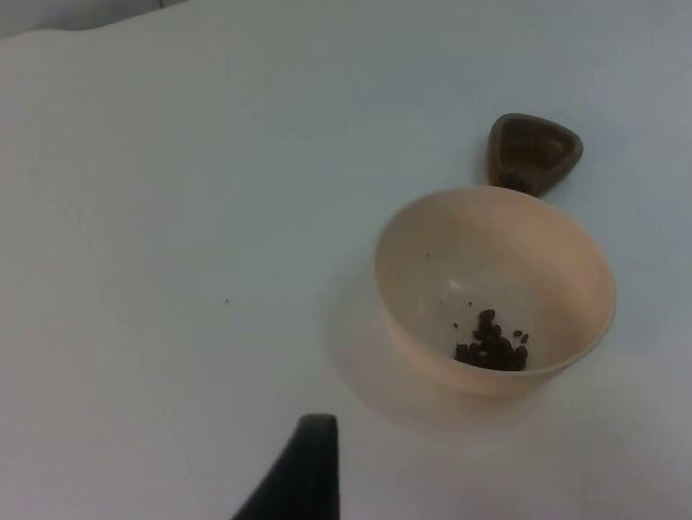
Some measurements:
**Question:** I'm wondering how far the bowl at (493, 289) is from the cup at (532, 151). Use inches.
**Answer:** 5.9 inches.

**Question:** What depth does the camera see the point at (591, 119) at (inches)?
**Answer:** 24.9 inches.

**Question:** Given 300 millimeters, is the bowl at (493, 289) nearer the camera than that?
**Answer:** No.

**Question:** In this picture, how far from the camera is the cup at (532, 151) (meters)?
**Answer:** 0.582 meters.

